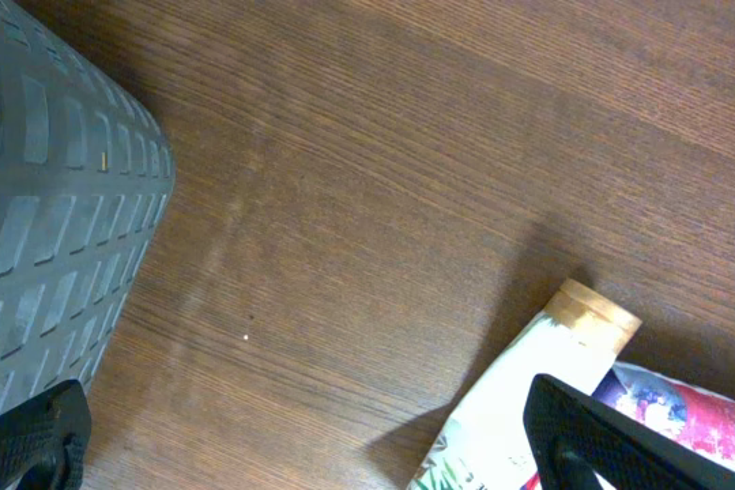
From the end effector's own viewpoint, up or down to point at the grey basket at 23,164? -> up
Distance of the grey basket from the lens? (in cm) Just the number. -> 12
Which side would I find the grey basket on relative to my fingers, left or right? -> left
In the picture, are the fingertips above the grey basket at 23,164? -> no
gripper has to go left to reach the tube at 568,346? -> no
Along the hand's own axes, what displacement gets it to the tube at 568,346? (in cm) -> right by 16, down by 10, forward by 14
